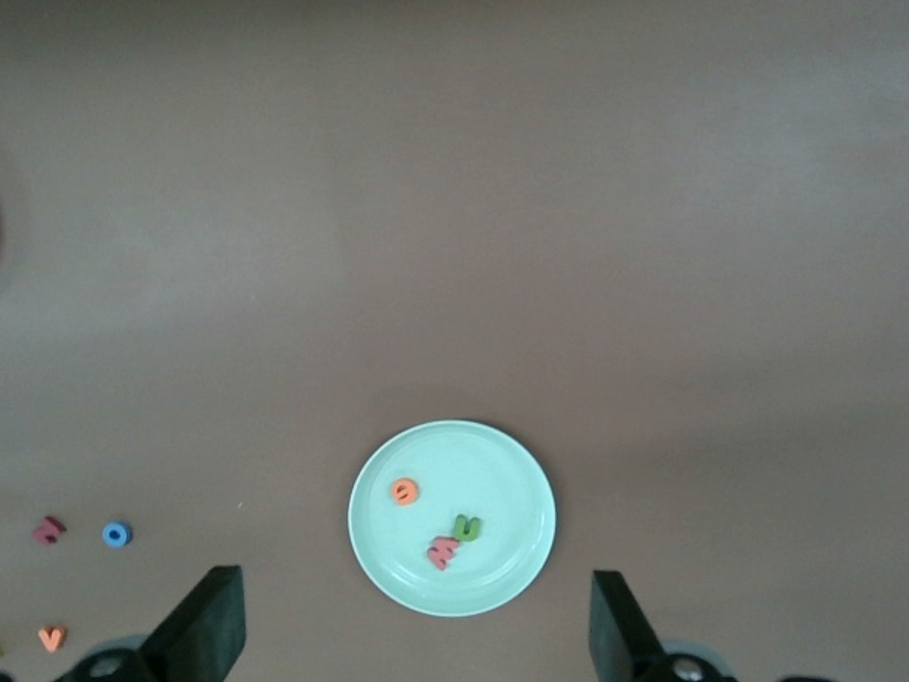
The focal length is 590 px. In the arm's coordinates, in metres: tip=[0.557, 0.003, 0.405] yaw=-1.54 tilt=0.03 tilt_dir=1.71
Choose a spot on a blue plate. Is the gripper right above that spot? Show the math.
Blue plate: at (468, 469)
Going straight down, the gripper lands at: (458, 380)
Gap right in the picture: about 0.010 m
Gap up in the picture: about -0.086 m
Picture right, in the arm's axes = (cos(yaw), sin(yaw)) = (cos(-1.54), sin(-1.54)) = (0.031, -1.000)
Picture up, in the arm's axes = (-sin(yaw), cos(yaw)) = (1.000, 0.031)
Move = gap right * picture right + gap up * picture up = 0.010 * (0.031, -1.000) + (-0.086) * (1.000, 0.031) = (-0.086, -0.013) m
New position = tip + move = (0.557, 0.003) + (-0.086, -0.013) = (0.471, -0.010) m
Length of the move = sqrt((-0.086)^2 + (-0.013)^2) = 0.087 m
Lined up (within 0.02 m)? 0.087 >= 0.02, so no
